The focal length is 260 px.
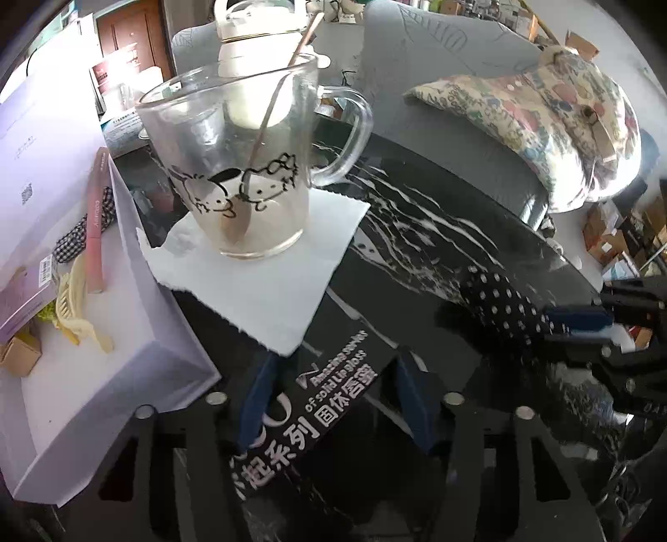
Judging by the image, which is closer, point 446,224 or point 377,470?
point 377,470

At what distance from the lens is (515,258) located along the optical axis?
16.2 centimetres

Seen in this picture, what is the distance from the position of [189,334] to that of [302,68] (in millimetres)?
133

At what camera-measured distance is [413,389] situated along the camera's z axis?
0.09 metres

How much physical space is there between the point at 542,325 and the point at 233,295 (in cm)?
17.8

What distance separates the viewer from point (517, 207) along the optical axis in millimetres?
290

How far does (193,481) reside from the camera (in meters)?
0.04

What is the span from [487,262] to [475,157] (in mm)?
240

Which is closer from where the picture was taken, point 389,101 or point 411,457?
point 411,457

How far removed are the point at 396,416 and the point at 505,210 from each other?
0.20m

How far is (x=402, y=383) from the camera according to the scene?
0.326ft

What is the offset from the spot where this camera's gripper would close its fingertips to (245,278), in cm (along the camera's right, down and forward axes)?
(-5.0, -3.7, 1.4)

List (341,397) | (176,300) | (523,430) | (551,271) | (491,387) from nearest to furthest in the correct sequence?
(523,430), (341,397), (491,387), (176,300), (551,271)

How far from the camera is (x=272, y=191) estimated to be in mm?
110

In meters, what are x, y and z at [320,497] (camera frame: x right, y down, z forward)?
(-0.005, 0.100, 0.088)

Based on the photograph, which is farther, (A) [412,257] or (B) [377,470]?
(A) [412,257]

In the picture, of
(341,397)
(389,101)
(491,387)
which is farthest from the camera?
(389,101)

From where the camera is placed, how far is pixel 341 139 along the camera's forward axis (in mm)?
239

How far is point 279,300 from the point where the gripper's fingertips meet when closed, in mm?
38

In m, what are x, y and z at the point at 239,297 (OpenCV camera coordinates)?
(-0.052, 0.009, 0.138)

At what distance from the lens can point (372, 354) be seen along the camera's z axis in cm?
10.4

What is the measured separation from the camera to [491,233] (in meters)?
0.17

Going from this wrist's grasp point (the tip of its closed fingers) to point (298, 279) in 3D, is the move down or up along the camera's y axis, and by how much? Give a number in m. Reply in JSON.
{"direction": "up", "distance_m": 0.036}

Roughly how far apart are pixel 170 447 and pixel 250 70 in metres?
0.27

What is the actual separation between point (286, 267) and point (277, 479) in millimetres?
116

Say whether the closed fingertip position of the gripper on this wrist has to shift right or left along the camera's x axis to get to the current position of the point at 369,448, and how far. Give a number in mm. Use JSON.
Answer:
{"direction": "right", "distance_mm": 18}

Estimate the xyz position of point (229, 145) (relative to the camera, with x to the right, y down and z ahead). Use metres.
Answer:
(-0.038, -0.051, 0.080)
